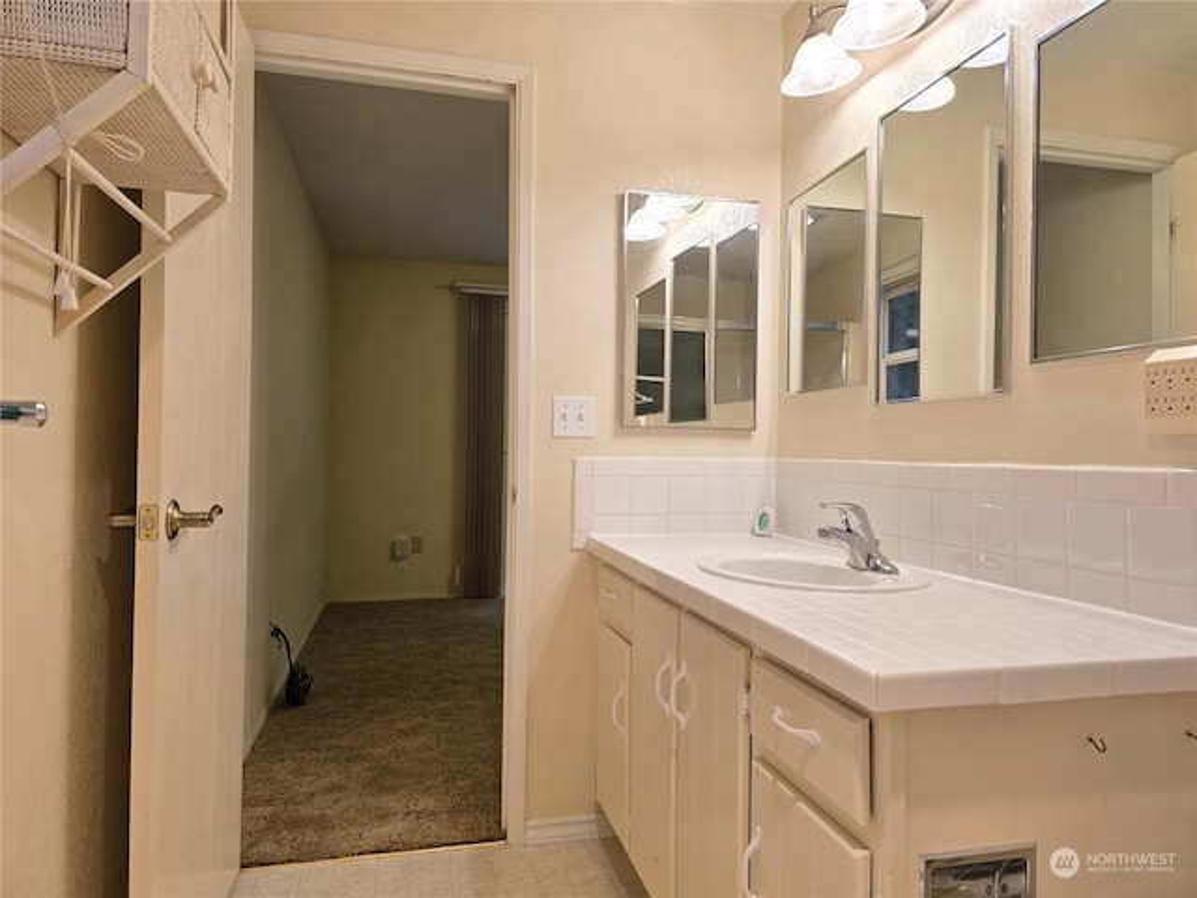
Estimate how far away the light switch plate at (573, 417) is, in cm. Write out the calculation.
Endpoints: (573, 396), (573, 438)
Physical size ≈ 11.8 cm
Size in the image = 438 − 396 = 42 px
Focal length ≈ 700 px
Distance from the camera = focal length × physical size / size in the image = 700 × 11.8 / 42 = 196.7 cm
